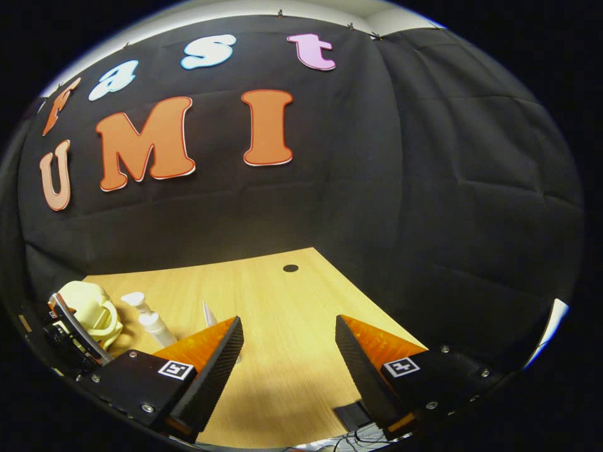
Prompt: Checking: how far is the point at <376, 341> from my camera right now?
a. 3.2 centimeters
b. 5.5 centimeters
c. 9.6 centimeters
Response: c.

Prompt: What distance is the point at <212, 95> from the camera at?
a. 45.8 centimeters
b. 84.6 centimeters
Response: a.

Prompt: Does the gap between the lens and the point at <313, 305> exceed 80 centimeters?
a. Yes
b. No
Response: b.

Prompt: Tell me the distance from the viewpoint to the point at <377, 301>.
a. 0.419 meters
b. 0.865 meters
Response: b.

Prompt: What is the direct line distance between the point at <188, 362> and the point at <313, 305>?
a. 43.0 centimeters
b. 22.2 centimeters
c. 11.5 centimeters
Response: a.

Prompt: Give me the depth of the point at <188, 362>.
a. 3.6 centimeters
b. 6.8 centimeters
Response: b.

